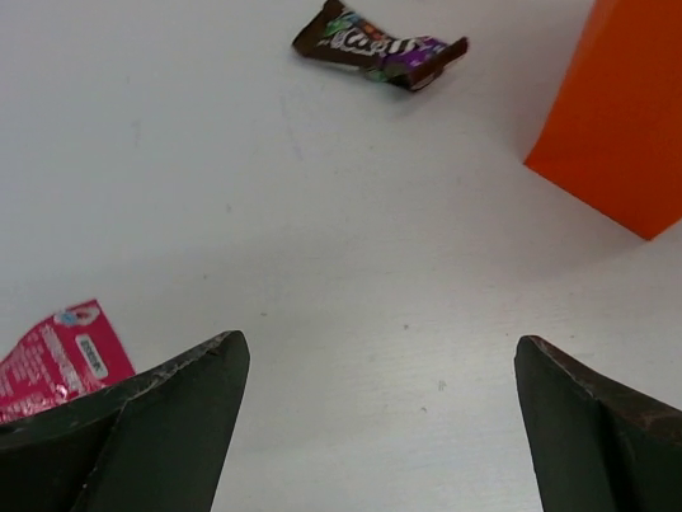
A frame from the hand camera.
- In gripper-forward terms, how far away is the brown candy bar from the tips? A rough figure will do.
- 11 inches
